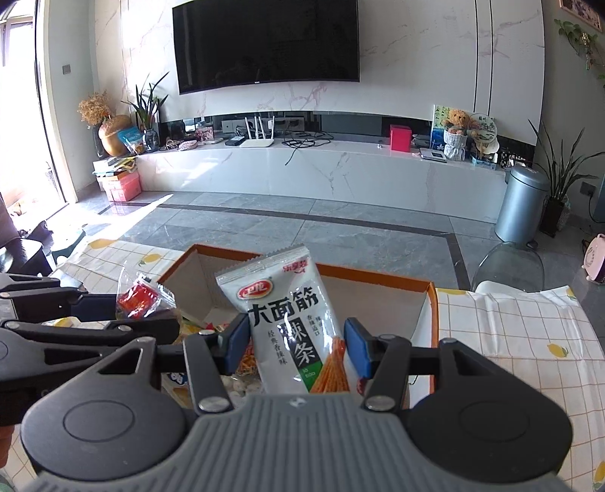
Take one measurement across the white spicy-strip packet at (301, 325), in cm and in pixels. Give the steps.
Real span ~ 4.4 cm
Edge pixels: (253, 344), (333, 313)
Span in the image = sqrt((333 - 253)**2 + (344 - 313)**2) = 86 px
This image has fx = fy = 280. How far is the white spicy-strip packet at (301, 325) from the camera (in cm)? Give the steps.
Depth = focal length * real span / span in the image = 280 * 4.4 / 86 = 14.3 cm
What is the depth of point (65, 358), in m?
0.088
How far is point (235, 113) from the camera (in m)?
1.699
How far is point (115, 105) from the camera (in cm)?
183.5
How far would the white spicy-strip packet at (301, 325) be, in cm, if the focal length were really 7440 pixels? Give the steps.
Depth = focal length * real span / span in the image = 7440 * 4.4 / 86 = 380.7 cm
